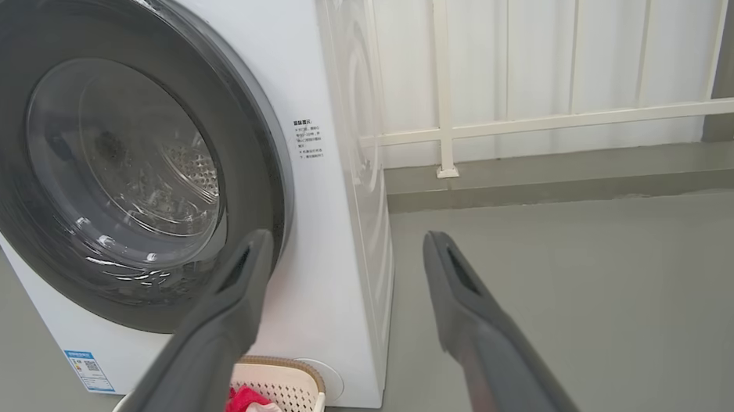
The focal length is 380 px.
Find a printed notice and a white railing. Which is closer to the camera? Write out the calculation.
Printed notice: at (306, 130), depth: about 46.7 cm
White railing: at (448, 131), depth: about 138.3 cm
Comparison: 46.7 < 138.3
Closer: printed notice
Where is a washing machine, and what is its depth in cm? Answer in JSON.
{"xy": [135, 34], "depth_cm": 41.7}
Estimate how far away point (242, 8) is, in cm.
42.2
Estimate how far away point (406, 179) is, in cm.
146.4
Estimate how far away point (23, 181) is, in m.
0.58
